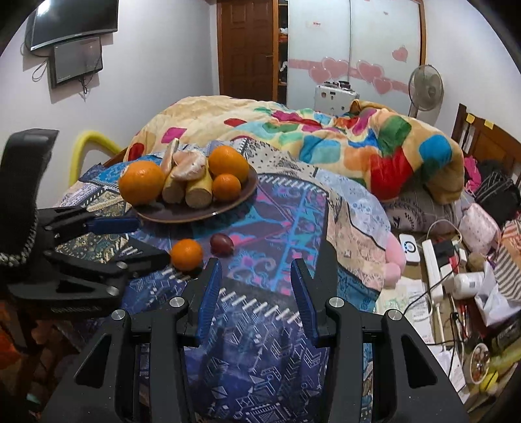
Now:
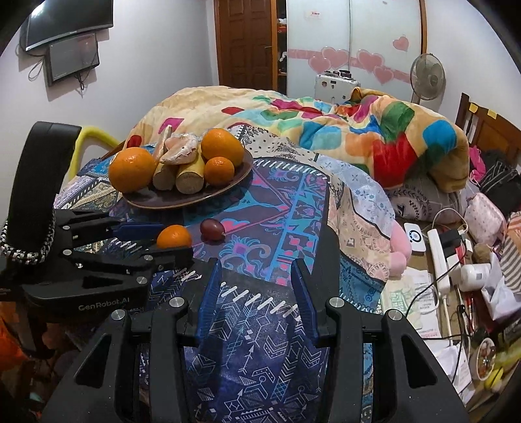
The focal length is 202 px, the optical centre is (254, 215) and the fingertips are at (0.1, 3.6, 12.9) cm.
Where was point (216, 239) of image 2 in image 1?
[226, 252]
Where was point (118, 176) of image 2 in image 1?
[129, 189]
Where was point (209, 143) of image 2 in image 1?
[217, 159]
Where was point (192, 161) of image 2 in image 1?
[201, 177]
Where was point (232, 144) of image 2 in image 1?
[238, 162]
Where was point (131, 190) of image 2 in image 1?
[141, 203]
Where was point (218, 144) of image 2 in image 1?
[225, 161]
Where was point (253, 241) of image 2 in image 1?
[259, 255]
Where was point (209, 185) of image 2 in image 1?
[217, 200]
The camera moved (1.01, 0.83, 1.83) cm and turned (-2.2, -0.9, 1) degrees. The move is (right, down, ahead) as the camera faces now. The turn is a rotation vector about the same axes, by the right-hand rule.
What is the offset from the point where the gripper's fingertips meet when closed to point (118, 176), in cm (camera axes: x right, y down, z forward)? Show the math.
In image 1: (129, 189)
Lens distortion: too large to triangulate
Depth by eye ≈ 19.9 cm
Right of the camera ≈ -16.4 cm
Down from the camera ≈ -4.8 cm
Offset = (right, down, depth) − fingertips = (-16.4, -4.8, 19.9) − (0.1, 3.6, 12.9) = (-16.5, -8.4, 7.0) cm
Between the fingers? no
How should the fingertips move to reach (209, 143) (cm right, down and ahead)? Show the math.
In image 1: (217, 159)
Lens distortion: too large to triangulate
Depth by eye ≈ 24.5 cm
Right of the camera ≈ -5.8 cm
Down from the camera ≈ -9.4 cm
Offset = (right, down, depth) − fingertips = (-5.8, -9.4, 24.5) − (0.1, 3.6, 12.9) = (-5.9, -13.0, 11.6) cm
Between the fingers? no
